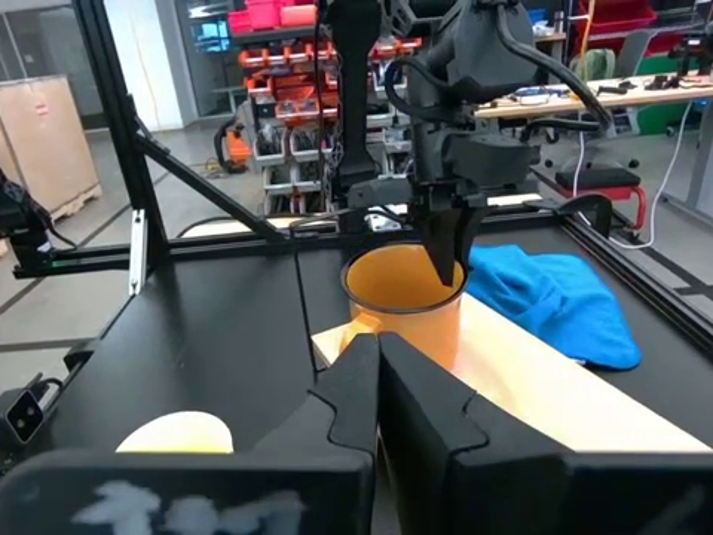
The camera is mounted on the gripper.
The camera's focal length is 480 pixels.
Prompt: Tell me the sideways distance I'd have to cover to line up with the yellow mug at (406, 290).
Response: right: 6.3 cm

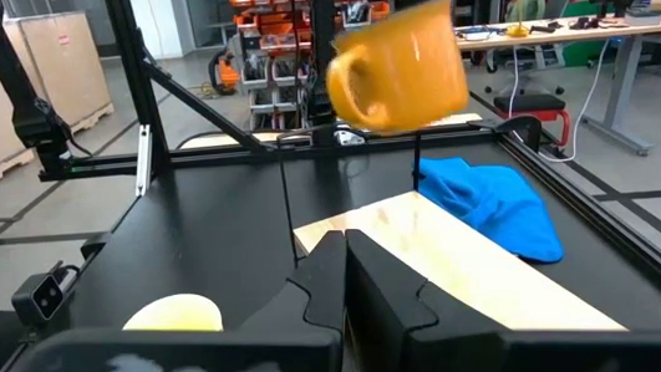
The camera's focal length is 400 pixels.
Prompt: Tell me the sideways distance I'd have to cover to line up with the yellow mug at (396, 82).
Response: right: 6.4 cm

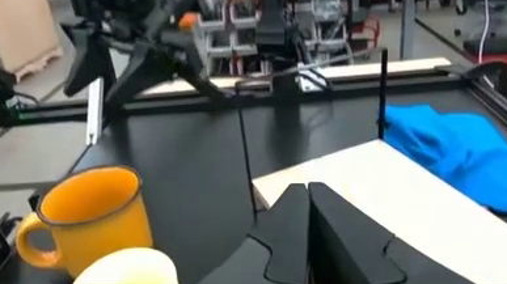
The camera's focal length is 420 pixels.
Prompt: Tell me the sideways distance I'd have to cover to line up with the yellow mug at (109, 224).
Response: left: 17.0 cm

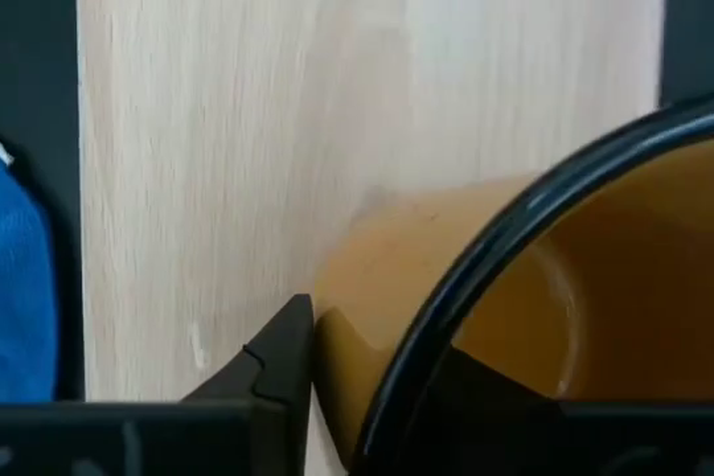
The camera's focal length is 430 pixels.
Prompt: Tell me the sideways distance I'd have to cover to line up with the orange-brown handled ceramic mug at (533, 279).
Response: right: 6.7 cm

